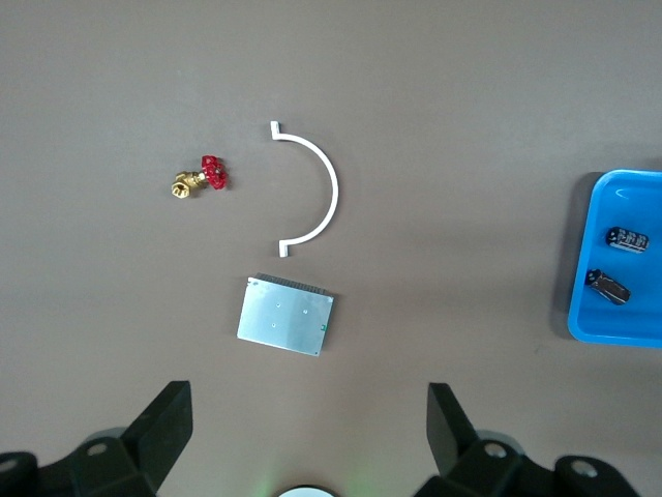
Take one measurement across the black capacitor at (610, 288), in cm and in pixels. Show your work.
Actual span ≈ 7.0 cm
Edges: (586, 273), (627, 300)
Span in the image = √((627 - 586)² + (300 - 273)²) = 49 px
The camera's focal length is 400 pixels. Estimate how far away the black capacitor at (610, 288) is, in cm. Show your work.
Distance = focal length × actual span / span in the image = 400 × 7.0 / 49 = 57.1 cm
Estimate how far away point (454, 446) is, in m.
0.117
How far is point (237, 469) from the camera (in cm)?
69.5
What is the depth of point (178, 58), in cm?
57.8
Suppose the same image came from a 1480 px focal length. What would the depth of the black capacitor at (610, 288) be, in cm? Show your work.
Distance = focal length × actual span / span in the image = 1480 × 7.0 / 49 = 211.4 cm
